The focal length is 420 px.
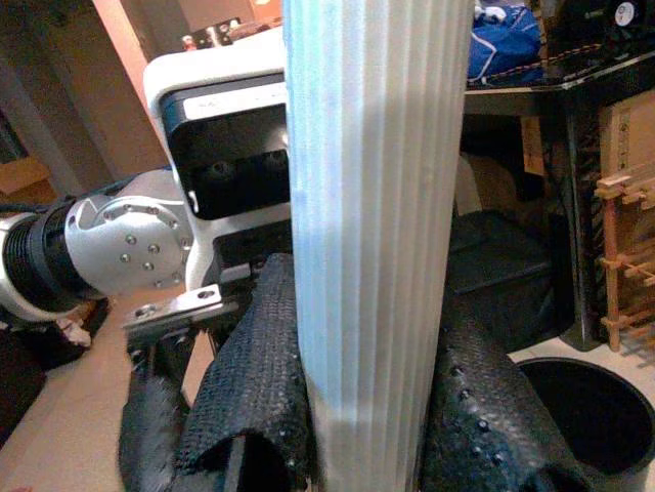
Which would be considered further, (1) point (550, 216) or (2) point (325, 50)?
(1) point (550, 216)

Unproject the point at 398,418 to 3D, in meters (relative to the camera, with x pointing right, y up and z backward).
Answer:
(0.011, -0.027, -0.063)

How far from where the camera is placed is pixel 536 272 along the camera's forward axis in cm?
101.2

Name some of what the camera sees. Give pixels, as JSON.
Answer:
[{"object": "ribbed handle", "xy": [374, 204]}]

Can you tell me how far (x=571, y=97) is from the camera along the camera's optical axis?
0.818 metres

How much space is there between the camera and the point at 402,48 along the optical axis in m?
0.060

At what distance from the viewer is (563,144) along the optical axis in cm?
86.1

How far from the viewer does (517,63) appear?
96.8 cm

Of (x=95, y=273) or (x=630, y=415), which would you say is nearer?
(x=95, y=273)

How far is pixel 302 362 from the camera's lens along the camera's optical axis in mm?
62

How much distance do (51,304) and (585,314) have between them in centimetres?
109.7

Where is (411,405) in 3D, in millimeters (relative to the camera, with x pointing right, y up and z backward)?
(13, -25, -63)

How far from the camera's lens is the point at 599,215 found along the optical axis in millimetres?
906

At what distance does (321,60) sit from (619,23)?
1.134m

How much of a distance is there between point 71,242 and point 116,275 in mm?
31

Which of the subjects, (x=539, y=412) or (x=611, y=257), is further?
(x=611, y=257)

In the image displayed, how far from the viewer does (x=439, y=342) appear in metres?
0.066

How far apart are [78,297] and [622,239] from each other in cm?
106.1
